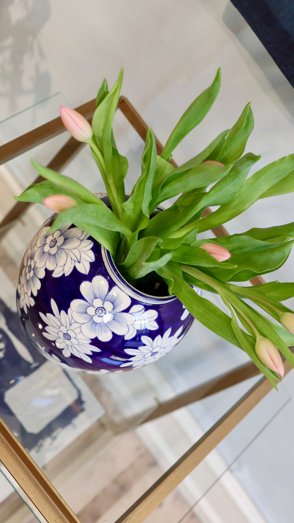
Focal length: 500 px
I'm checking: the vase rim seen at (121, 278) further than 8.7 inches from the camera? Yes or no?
Yes.
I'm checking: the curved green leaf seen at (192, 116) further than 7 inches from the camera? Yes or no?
Yes.
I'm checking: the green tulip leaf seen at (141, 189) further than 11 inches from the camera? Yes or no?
Yes.
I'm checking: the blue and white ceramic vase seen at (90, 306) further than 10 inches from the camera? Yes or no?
Yes.
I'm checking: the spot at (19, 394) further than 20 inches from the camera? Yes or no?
Yes.
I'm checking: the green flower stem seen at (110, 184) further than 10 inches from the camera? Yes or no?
Yes.
